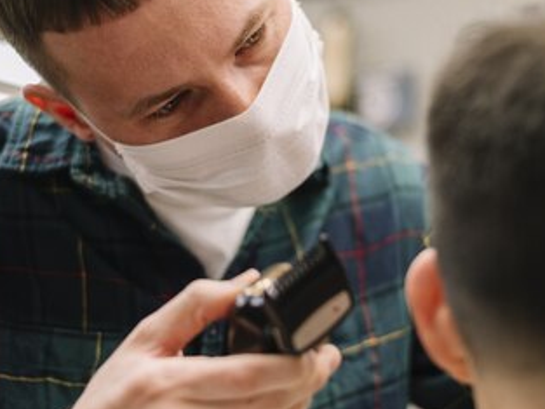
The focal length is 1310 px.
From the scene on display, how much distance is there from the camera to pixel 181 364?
1090 mm

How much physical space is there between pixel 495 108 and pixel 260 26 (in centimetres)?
53

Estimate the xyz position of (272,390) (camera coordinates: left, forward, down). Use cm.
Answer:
(0, 109, 16)

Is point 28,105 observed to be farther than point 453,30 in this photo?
No

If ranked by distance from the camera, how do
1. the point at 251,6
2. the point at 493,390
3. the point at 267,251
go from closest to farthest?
the point at 493,390, the point at 251,6, the point at 267,251

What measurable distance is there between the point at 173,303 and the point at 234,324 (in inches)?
2.2

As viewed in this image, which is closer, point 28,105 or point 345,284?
point 345,284

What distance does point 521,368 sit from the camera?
934 mm

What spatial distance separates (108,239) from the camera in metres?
1.58

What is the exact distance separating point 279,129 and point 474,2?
2.22 m

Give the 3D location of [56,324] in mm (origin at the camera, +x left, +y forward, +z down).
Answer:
(256, 1558, 143)

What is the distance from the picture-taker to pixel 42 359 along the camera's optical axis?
60.6 inches

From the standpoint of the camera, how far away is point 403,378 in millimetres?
1685

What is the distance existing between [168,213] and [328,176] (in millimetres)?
238

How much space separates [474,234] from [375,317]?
0.74m

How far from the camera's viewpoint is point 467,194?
95cm

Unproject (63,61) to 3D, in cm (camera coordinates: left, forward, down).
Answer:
(22, 140, -15)

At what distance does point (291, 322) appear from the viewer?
1055 mm

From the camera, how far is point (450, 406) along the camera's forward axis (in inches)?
66.9

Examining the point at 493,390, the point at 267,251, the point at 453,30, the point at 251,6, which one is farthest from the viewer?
the point at 453,30

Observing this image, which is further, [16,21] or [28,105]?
[28,105]

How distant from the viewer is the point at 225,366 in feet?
3.51

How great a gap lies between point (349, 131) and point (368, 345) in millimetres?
313
